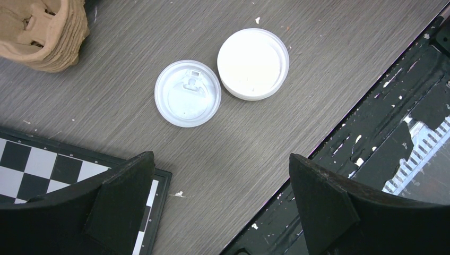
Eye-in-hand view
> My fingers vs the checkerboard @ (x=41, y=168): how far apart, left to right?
Probably 24.6 centimeters left.
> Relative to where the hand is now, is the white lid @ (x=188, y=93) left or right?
Left, no doubt.
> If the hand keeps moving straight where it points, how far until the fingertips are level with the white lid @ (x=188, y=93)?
16.7 centimeters or so.
